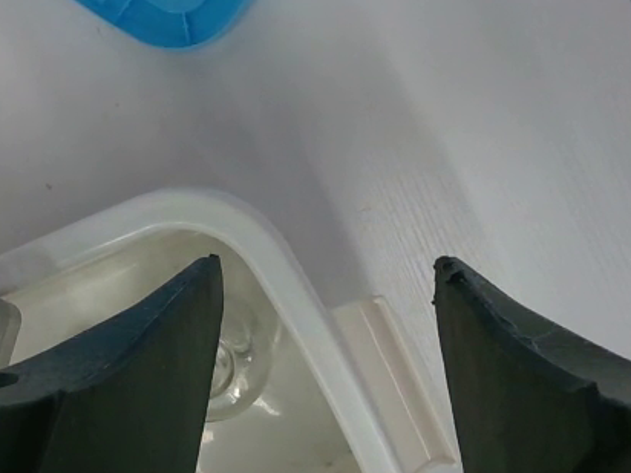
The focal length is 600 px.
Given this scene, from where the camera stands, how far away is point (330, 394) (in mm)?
217

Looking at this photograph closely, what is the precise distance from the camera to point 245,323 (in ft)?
1.299

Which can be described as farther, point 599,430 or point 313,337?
point 313,337

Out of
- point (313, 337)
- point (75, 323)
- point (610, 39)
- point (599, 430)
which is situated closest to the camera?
point (599, 430)

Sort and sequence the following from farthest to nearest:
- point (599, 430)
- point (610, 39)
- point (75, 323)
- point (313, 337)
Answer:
point (75, 323) > point (610, 39) > point (313, 337) > point (599, 430)

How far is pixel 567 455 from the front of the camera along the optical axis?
68 mm

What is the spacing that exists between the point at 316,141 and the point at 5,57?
0.206 meters

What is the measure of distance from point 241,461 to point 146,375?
1.142ft

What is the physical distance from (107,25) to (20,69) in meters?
0.063

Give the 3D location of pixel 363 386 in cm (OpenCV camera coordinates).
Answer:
(1.8, 5.4, 22.0)

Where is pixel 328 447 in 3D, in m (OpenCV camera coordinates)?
(0.009, 0.141, 0.408)

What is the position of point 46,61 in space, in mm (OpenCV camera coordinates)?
(-172, -112, 379)

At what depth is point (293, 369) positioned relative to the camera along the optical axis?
0.401 m

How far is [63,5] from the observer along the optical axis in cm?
37.4

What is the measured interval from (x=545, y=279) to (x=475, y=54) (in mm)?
153

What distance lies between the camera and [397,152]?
38.0 centimetres

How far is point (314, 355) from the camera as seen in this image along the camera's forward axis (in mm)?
215

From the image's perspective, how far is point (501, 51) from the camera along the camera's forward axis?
37.0cm

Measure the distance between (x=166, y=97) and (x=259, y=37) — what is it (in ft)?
0.232

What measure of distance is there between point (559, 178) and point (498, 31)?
10.2 centimetres

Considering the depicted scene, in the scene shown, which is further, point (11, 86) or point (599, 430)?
point (11, 86)

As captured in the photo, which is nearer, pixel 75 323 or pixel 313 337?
pixel 313 337

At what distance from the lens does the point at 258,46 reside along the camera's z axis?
0.374m
